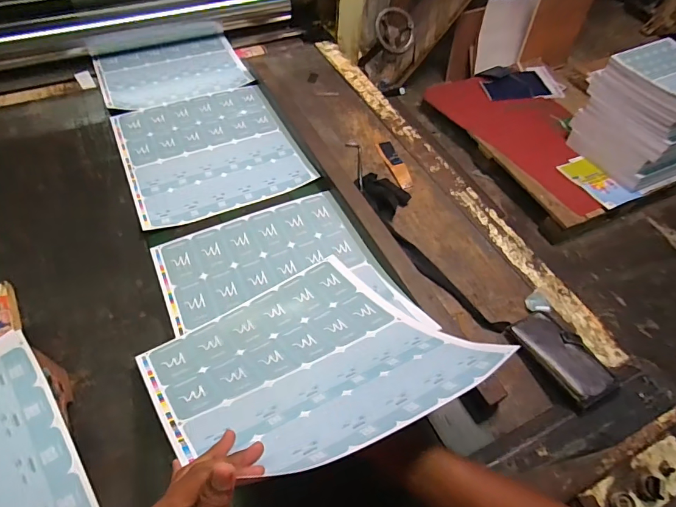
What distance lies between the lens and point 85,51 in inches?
43.37

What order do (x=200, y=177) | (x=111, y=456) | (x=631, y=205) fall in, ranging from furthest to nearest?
(x=631, y=205) → (x=200, y=177) → (x=111, y=456)

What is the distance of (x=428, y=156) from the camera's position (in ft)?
3.12

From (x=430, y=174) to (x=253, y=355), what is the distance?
55.8 centimetres

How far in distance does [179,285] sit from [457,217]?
537 millimetres

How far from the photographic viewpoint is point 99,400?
23.60 inches

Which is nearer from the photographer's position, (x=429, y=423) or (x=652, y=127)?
(x=429, y=423)

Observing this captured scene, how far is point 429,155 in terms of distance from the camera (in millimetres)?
952

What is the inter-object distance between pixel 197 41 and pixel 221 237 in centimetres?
74.5

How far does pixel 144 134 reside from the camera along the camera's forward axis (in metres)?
0.94

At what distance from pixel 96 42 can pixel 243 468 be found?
1214mm

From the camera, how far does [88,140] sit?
3.004 feet

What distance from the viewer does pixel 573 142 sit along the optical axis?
6.875ft

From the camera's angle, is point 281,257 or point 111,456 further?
point 281,257

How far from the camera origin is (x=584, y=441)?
1.882 ft

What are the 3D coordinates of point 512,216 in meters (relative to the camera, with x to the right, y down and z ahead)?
(0.806, -0.173, 1.922)

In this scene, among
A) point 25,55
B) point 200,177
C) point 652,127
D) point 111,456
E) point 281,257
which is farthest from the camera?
point 652,127

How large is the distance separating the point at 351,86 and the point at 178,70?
46.1 cm

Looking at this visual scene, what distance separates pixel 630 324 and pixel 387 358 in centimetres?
153.5

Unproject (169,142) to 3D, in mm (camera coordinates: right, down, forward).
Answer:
(-375, -248, 927)

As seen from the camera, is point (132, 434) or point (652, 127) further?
point (652, 127)

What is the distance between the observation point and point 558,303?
730mm

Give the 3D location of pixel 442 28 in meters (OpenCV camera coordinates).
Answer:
(0.565, -1.216, 2.250)
